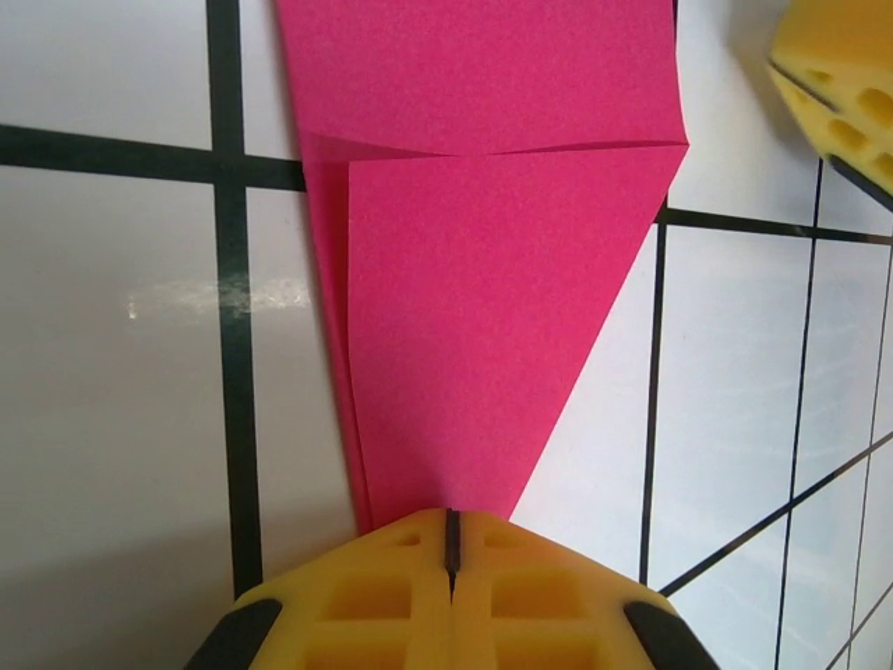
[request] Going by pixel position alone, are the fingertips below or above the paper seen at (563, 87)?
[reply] The fingertips appear below the paper seen at (563, 87) in the photo.
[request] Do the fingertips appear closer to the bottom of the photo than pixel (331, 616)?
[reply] No.
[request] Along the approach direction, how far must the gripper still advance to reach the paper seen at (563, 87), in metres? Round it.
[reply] 0.04 metres from the fingertips.
